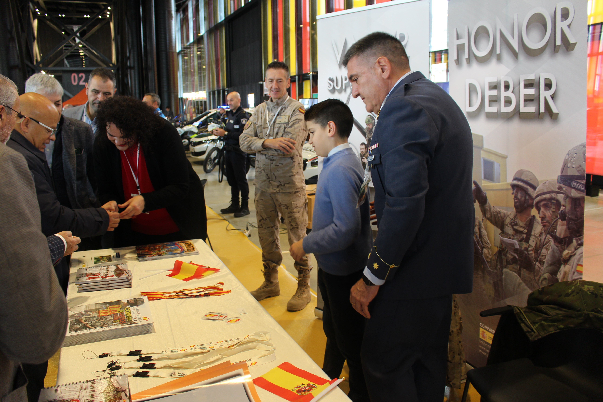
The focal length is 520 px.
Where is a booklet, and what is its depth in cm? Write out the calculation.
Position in the image: (108, 320)
Edges: (67, 328), (150, 313)
Apparent span = √((150 - 67)² + (328 - 313)²) = 84 px
Real span ≈ 29.9 cm
Distance from the camera = focal length · real span / apparent span = 520 · 29.9 / 84 = 185.1 cm
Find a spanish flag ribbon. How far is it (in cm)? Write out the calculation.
Position in the image: (187, 293)
Edges: (143, 295), (231, 290)
Apparent span = √((231 - 143)² + (295 - 290)²) = 88 px
Real span ≈ 35.8 cm
Distance from the camera = focal length · real span / apparent span = 520 · 35.8 / 88 = 211.5 cm
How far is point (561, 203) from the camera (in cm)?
217.1
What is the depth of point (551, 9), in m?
2.100
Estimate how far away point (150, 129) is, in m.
2.630
